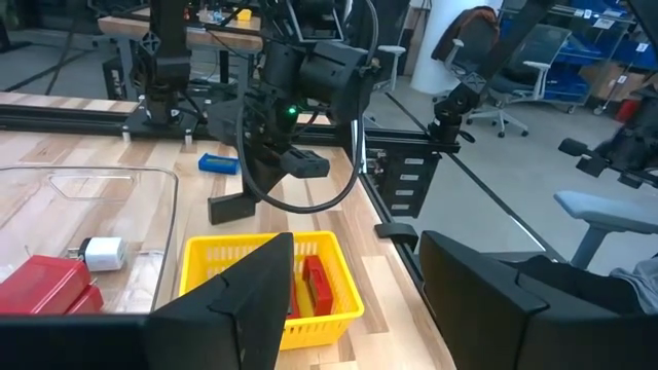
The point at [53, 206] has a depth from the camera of 44.3 centimeters.
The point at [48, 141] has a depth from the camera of 58.1 centimeters.
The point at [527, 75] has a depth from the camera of 432.6 centimeters.
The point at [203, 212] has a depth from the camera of 47.8 centimeters.
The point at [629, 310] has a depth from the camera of 56.7 centimeters.
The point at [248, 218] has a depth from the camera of 48.1 centimeters.
